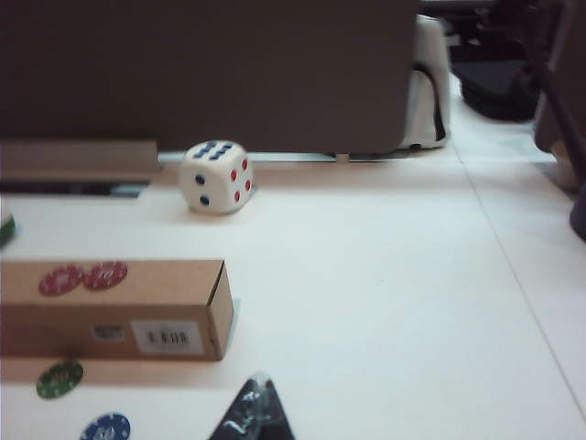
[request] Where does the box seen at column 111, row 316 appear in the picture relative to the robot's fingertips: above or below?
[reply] The box seen at column 111, row 316 appears above the robot's fingertips in the picture.
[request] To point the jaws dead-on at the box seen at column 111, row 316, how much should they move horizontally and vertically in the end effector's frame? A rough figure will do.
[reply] To line the gripper up with the box seen at column 111, row 316 in its own frame, it should move 16 centimeters left and 18 centimeters down.
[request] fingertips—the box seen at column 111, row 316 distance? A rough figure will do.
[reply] The gap from the gripper tips to the box is around 31 centimeters.
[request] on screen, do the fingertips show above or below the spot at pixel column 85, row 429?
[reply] The fingertips appear above the spot at pixel column 85, row 429 in the image.
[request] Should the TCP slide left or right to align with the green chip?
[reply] From the hand's current position, the green chip is to the left.
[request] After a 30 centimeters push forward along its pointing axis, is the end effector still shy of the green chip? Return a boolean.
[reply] false
